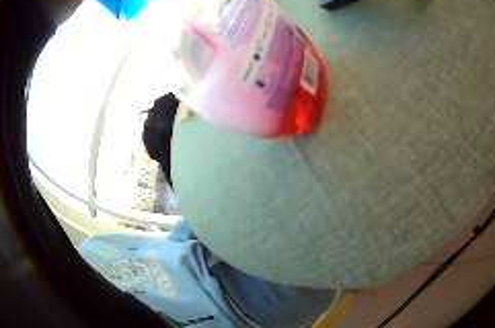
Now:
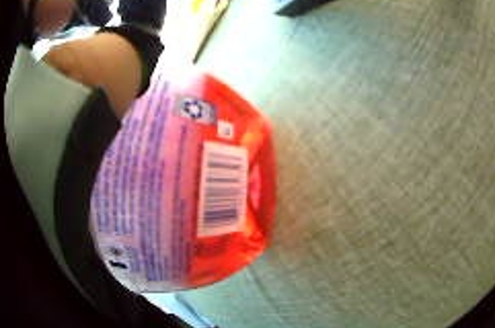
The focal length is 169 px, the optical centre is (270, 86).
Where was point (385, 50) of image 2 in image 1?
[381, 23]
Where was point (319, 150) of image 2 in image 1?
[351, 67]
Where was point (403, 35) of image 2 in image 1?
[389, 16]
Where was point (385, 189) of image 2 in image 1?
[384, 74]
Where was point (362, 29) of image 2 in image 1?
[370, 15]
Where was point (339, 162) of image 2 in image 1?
[362, 69]
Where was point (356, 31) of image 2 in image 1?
[367, 16]
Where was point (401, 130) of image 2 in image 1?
[388, 51]
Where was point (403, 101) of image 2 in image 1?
[388, 41]
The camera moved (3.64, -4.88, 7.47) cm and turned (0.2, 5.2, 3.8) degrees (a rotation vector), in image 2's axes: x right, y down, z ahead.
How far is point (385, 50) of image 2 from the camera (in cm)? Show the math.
Same point in image 1: (381, 23)
Lens distortion: too large to triangulate
Estimated depth ≈ 6.3 cm
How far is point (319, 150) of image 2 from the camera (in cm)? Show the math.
Same point in image 1: (351, 67)
Lens distortion: too large to triangulate
Estimated depth ≈ 6.9 cm
